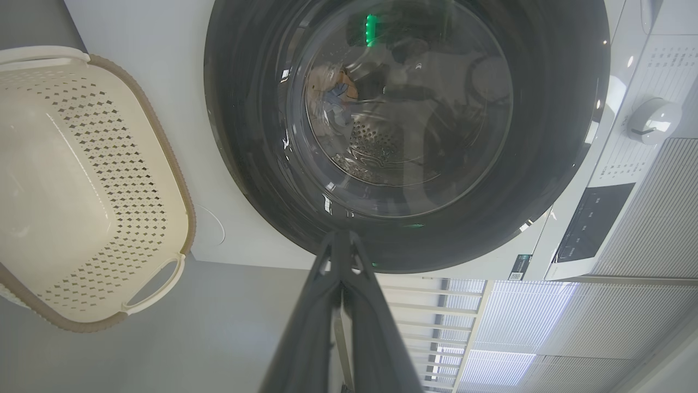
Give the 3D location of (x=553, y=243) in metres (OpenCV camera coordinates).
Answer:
(0.327, 0.086, 0.423)

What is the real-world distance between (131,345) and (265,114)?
1.529 ft

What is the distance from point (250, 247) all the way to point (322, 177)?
0.736 ft

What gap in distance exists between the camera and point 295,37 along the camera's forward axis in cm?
30.9

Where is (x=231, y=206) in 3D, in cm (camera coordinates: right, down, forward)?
(-21.1, 3.0, 47.9)

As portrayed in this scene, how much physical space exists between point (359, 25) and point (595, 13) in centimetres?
23.7

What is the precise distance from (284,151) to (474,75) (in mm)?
270

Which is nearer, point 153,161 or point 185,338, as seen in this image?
point 153,161

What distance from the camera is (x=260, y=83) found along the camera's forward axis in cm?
32.8

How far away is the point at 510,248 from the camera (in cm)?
43.9

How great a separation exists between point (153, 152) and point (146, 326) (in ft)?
1.095

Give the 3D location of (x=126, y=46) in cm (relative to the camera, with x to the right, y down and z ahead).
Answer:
(-30.7, -19.7, 35.2)

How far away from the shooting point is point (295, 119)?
0.380m

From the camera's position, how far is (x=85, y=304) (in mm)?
313

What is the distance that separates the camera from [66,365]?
1.126 ft

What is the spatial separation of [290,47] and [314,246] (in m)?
0.287

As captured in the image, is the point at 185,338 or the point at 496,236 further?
the point at 185,338

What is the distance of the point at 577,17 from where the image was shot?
0.793 feet

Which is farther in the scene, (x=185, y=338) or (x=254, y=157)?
(x=185, y=338)

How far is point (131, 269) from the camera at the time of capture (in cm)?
37.6

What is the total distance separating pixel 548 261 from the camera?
0.444 m
